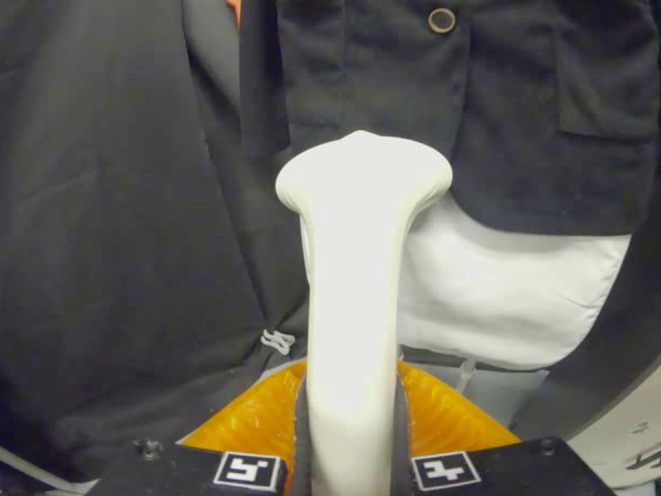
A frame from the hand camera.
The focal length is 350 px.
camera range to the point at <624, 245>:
21.9 cm
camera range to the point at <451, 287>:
31.2 cm
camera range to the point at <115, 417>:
91.3 cm
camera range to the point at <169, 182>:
84.9 cm
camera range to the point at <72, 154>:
61.7 cm
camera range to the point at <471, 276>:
30.0 cm
